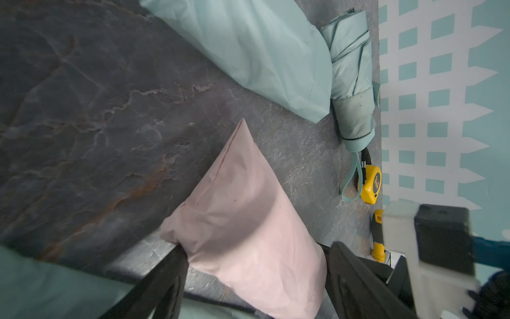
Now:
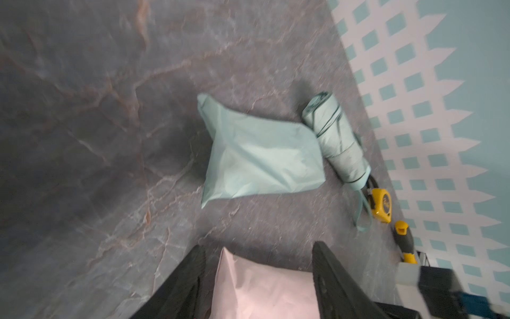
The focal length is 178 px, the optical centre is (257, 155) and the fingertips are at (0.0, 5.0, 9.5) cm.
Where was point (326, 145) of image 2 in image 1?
[339, 78]
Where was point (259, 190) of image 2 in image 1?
[248, 78]
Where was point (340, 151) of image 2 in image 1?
[352, 93]
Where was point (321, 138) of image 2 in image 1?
[335, 66]
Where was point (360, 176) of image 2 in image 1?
[364, 134]
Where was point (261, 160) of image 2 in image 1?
[264, 23]
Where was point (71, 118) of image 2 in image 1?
out of view
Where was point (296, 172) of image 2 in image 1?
[300, 78]
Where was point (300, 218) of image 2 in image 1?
[286, 151]
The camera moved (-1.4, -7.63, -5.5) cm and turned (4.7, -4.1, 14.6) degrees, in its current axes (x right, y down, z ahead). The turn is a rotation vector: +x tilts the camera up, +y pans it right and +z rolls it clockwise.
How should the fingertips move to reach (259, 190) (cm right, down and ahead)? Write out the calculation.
Match in image 1: (248, 78)
Lens distortion: small
With the camera's turn undone = (248, 78) rotated by (-4.7, 4.1, -14.6) degrees = (244, 98)
Disparity in y = 98 - 190 = -92 px
Pixels from centre = 98 - 155 = -57 px
Depth = (focal length * move down - pixels from centre * move ahead) / disparity = (178 * (-7.63) - (-57) * (-5.5)) / (-92) = (-1358.14 - 313.5) / (-92) = -1671.64 / (-92) = 18.2 cm
Right of the camera ≈ 0.2 cm
Down from the camera ≈ 3.4 cm
From the fingertips = (right, down, depth) - fingertips = (0.2, 3.4, 18.2) - (0.0, 5.0, 9.5) = (0.2, -1.6, 8.7) cm
Between the fingers? no
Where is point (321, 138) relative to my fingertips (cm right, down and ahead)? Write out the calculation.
Match in image 1: (335, 66)
Lens distortion: small
With the camera's turn undone = (335, 66) rotated by (-4.7, 4.1, -14.6) degrees = (324, 63)
Disparity in y = 63 - 138 = -75 px
Pixels from centre = 63 - 155 = -92 px
Depth = (focal length * move down - pixels from centre * move ahead) / disparity = (178 * (-7.63) - (-92) * (-5.5)) / (-75) = (-1358.14 - 506) / (-75) = -1864.14 / (-75) = 24.9 cm
Right of the camera ≈ 8.9 cm
Down from the camera ≈ -2.1 cm
From the fingertips = (right, down, depth) - fingertips = (8.9, -2.1, 24.9) - (0.0, 5.0, 9.5) = (8.9, -7.1, 15.4) cm
Between the fingers? no
